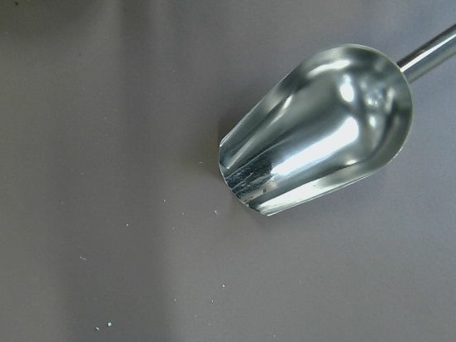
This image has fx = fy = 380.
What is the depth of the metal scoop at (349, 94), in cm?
27.9
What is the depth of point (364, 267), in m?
0.324
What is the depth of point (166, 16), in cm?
31.2
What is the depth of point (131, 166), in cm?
31.9
